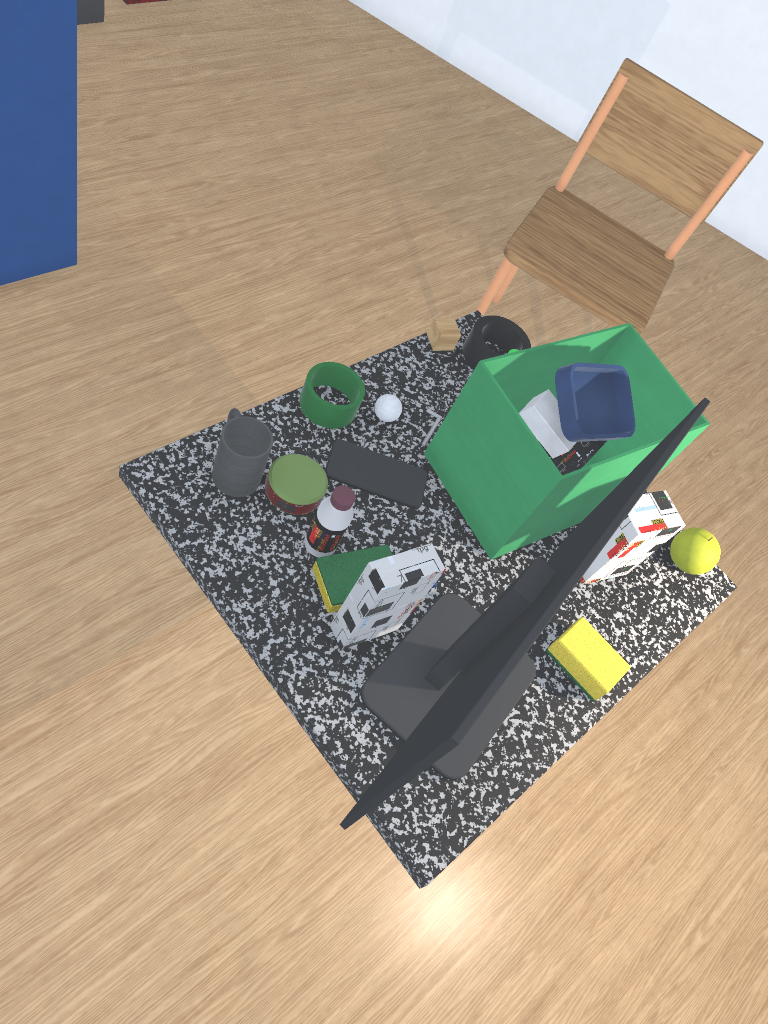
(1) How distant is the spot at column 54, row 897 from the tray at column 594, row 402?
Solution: Somewhere around 4.3 feet.
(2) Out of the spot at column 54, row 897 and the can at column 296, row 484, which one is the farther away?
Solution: Farther: the spot at column 54, row 897
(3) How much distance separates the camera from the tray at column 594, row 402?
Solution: About 3.9 feet from the camera.
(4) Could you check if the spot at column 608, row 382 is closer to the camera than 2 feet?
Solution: No.
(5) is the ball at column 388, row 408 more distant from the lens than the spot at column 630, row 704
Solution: No.
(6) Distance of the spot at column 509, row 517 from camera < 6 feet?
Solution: Yes.
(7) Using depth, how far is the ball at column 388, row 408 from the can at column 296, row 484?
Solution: Somewhere around 0.7 feet.
